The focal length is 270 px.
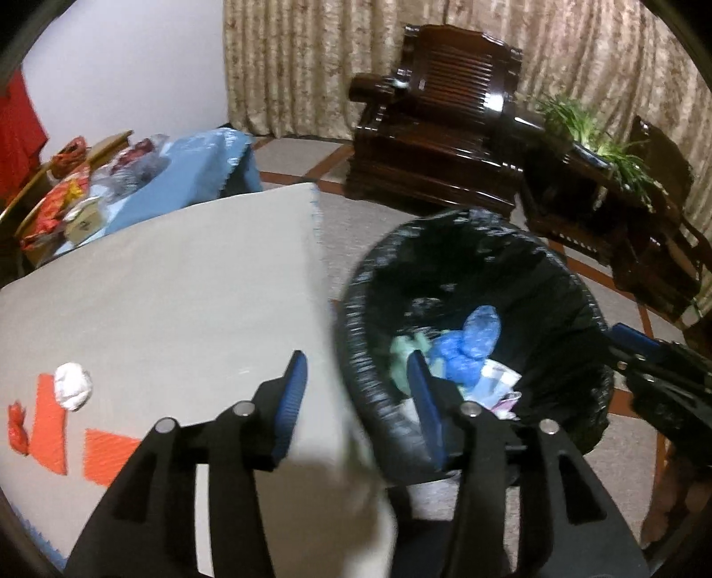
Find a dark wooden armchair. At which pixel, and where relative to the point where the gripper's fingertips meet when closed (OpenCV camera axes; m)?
(436,133), offset (0.392, -0.836, 1.043)

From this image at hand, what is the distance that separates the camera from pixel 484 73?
1.056 m

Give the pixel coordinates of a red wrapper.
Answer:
(18, 428)

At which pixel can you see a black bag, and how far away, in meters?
[466, 249], 0.359 meters

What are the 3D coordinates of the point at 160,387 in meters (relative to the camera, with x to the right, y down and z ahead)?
(-0.213, 0.102, 0.225)

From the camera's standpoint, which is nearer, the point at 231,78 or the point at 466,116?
the point at 466,116

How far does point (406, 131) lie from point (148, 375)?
1.322 meters

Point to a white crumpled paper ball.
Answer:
(73, 386)

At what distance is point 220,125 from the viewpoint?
190.9cm

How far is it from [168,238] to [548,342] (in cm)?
61.0

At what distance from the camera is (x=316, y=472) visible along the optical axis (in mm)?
190

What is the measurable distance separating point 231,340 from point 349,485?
18.6 centimetres

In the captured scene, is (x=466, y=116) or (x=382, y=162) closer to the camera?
(x=382, y=162)

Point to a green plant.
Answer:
[596, 142]

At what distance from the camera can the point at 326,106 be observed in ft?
5.709

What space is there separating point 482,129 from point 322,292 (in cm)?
152.1

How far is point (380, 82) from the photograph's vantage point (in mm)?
896

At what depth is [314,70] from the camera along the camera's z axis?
4.981ft

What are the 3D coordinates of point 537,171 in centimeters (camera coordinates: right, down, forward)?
(103.3, -69.5, 122.1)

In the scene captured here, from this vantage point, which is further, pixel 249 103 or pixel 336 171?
pixel 249 103

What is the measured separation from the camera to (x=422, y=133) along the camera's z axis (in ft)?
3.695

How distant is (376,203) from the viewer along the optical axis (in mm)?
1313

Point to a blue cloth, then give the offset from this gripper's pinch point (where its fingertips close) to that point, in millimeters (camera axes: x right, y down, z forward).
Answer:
(192,169), offset (-427, -350, 425)
